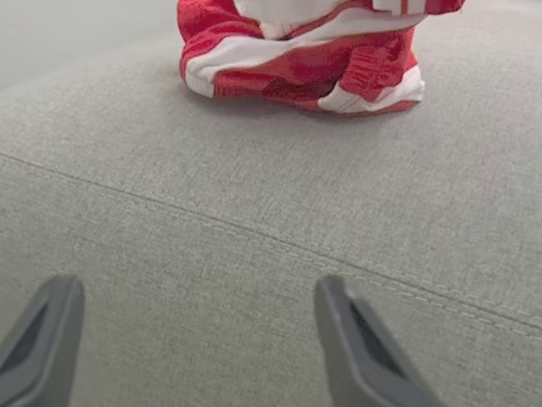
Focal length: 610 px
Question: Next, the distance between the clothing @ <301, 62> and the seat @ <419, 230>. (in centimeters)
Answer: Close to 12.0 centimeters.

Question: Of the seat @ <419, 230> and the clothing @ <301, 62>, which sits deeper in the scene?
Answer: It's the clothing.

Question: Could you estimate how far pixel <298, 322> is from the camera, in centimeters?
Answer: About 28.8 centimeters from the camera.

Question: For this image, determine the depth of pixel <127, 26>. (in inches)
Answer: About 39.7 inches.

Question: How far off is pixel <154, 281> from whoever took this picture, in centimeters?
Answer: About 31.3 centimeters.

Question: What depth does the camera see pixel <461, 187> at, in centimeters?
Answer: Around 32.5 centimeters.

